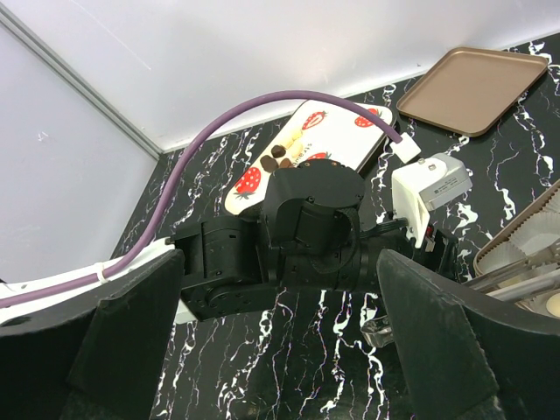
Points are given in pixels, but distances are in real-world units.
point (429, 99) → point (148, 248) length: 0.589 metres
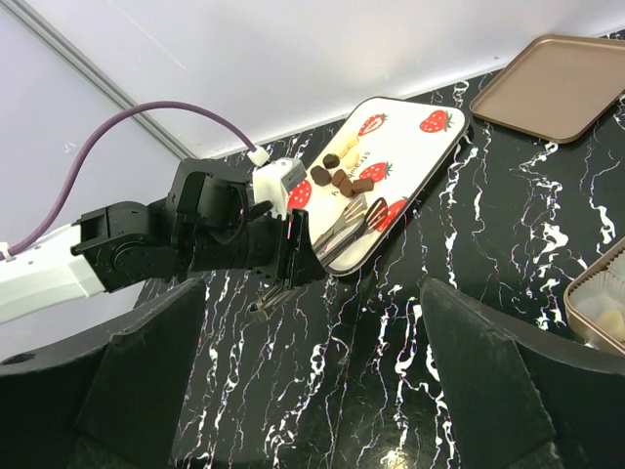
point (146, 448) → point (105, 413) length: 0.026 metres
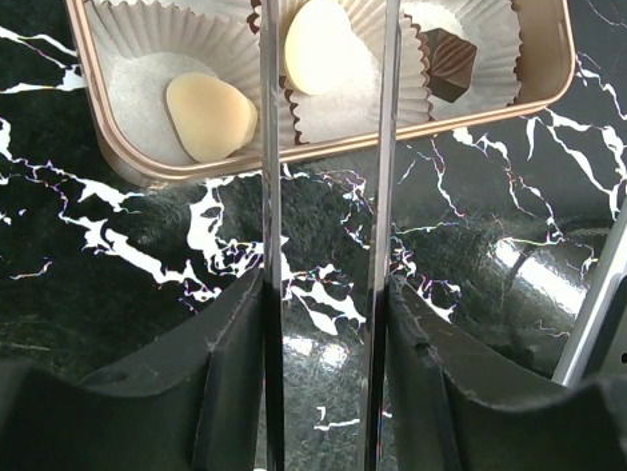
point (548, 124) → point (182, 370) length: 0.264 metres
